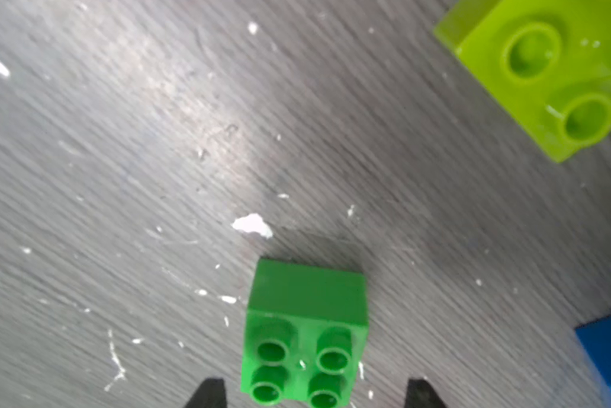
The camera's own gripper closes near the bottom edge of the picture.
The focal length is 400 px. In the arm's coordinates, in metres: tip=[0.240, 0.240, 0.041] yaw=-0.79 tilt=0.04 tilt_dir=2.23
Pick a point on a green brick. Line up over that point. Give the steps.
Green brick: pixel (305, 324)
Where the gripper would land: (330, 365)
Offset right in the image ≈ -0.007 m
Offset up in the image ≈ 0.010 m
Image right, in the arm's axes = (cos(yaw), sin(yaw)) = (cos(-0.79), sin(-0.79)) = (0.704, -0.710)
Image up, in the arm's axes = (-sin(yaw), cos(yaw)) = (0.710, 0.704)
Move = offset right · image right + offset up · image up = -0.007 · (0.704, -0.710) + 0.010 · (0.710, 0.704) = (0.002, 0.012) m
Target = tip + move = (0.240, 0.240) + (0.002, 0.012) = (0.242, 0.252) m
Distance to move = √(0.002² + 0.012²) = 0.012 m
Lined up already (within 0.02 m)? 0.012 < 0.02, so yes
